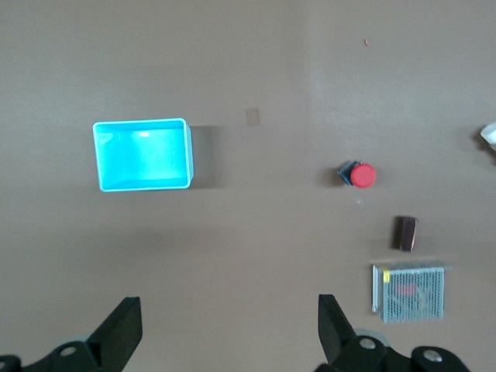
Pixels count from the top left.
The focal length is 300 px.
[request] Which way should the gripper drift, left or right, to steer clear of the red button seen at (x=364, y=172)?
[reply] Left.
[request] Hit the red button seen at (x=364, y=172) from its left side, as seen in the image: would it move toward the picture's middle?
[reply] No.
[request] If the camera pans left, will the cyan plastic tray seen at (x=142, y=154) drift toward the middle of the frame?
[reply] Yes.
